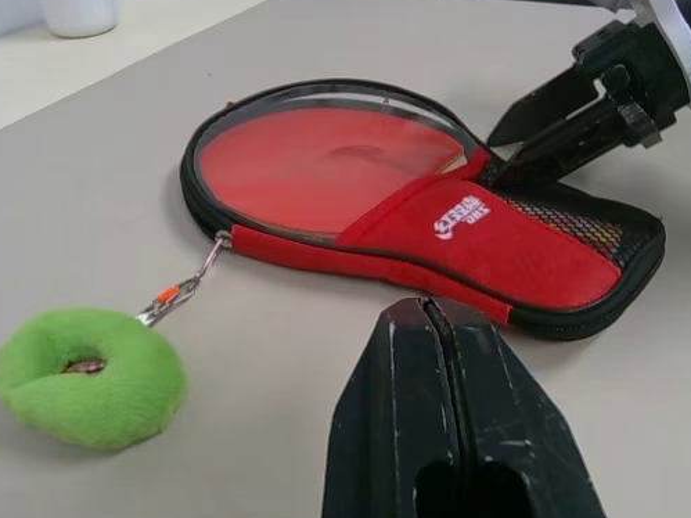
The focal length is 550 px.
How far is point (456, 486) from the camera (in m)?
0.061
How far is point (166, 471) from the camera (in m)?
0.196
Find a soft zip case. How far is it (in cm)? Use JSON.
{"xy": [353, 177], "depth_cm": 31.8}
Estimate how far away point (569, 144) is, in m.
0.286
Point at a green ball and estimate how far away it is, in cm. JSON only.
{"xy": [110, 409], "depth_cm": 19.7}
